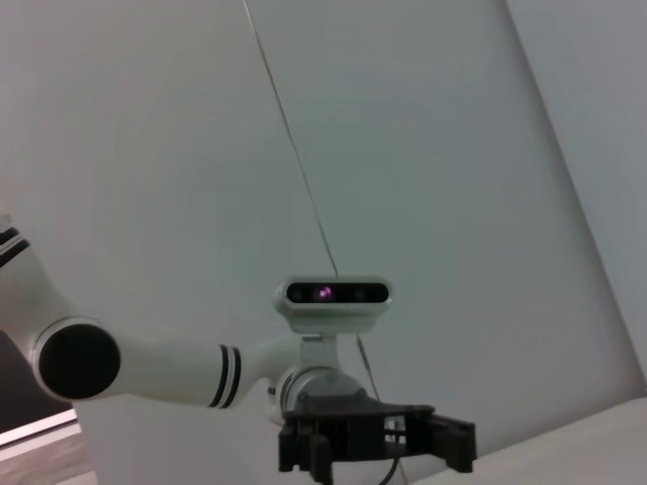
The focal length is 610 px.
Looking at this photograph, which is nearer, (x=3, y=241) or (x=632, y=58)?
(x=3, y=241)

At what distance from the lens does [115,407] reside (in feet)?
2.64

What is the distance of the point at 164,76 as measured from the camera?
82.9 centimetres

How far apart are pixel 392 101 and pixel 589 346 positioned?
1.542 feet

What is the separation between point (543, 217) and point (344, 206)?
300 millimetres

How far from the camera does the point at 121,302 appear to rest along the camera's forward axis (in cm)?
82.1

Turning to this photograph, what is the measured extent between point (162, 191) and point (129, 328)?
18.9 cm

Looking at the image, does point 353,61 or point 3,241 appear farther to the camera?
point 353,61

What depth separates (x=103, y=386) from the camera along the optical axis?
47.4cm

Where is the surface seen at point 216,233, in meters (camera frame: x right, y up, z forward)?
(-0.156, 0.014, 0.841)

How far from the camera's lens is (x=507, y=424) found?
91.0 centimetres

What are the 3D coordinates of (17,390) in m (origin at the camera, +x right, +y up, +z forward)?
(-0.758, -0.356, 1.499)

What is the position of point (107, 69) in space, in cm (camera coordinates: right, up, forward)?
(-29.5, 23.2, 81.8)

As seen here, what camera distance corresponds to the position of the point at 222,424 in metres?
0.83

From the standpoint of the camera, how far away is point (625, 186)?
759 millimetres

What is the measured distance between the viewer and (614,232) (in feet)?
2.72

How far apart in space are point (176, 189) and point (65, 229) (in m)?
0.15

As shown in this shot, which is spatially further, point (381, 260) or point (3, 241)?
point (381, 260)

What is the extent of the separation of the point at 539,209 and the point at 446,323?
21.9 cm

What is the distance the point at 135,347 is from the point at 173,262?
351mm

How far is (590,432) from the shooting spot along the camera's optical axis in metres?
0.87
